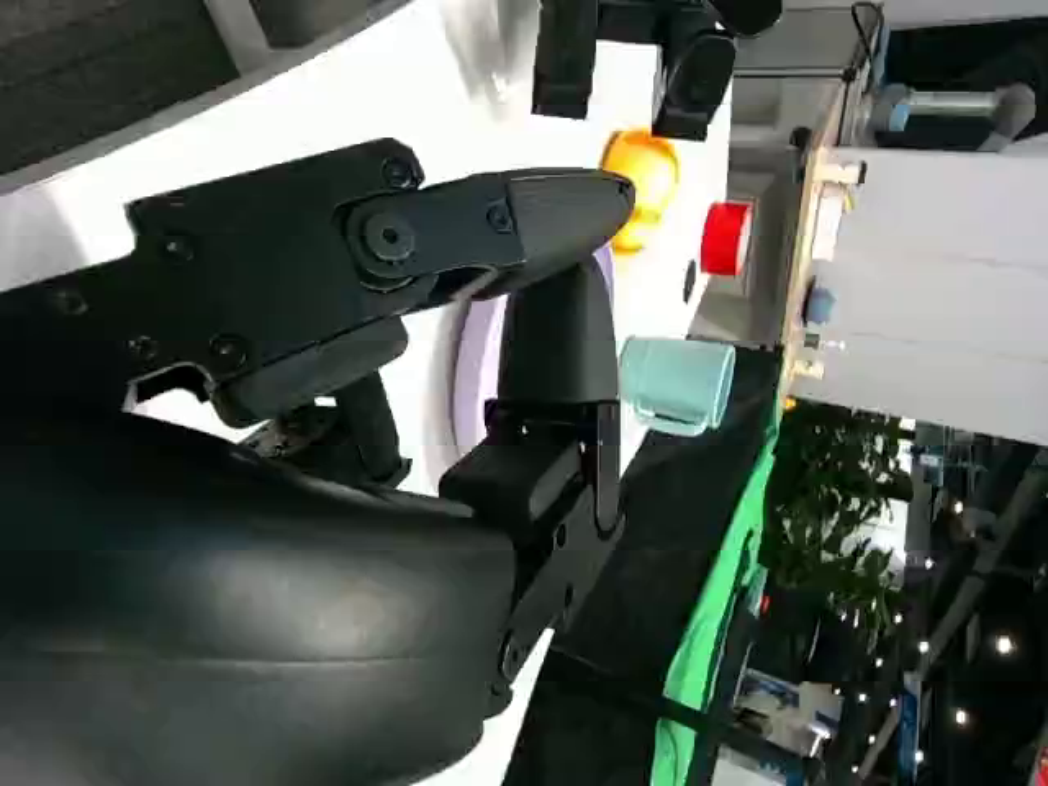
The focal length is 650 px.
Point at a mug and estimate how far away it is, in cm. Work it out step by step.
Location: (680, 382)
Opposite edges: (671, 433), (679, 339)
Size in pixels = √((679 − 671)² + (433 − 339)²) = 94 px
Real size ≈ 8.9 cm
Distance = focal length × real size / size in pixels = 650 × 8.9 / 94 = 61.5 cm
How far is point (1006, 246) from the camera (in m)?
1.92
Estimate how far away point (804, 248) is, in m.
1.97
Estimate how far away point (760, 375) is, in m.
1.19
